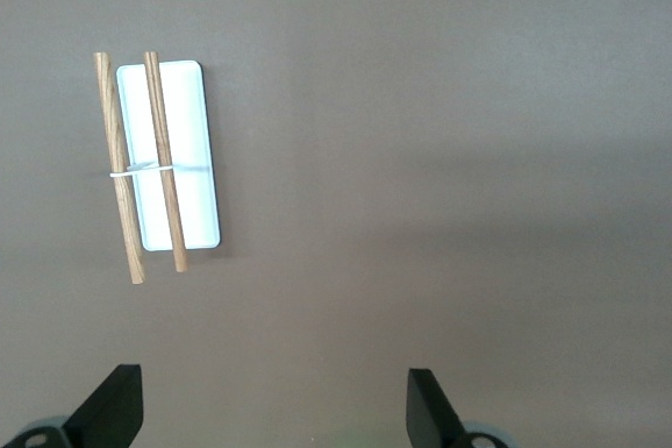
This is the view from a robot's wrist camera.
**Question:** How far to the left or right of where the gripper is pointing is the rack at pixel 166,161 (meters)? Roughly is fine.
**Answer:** Just about 0.14 m to the left.

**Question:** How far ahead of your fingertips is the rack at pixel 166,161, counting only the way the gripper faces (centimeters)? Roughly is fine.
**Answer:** About 33 cm, forward only.

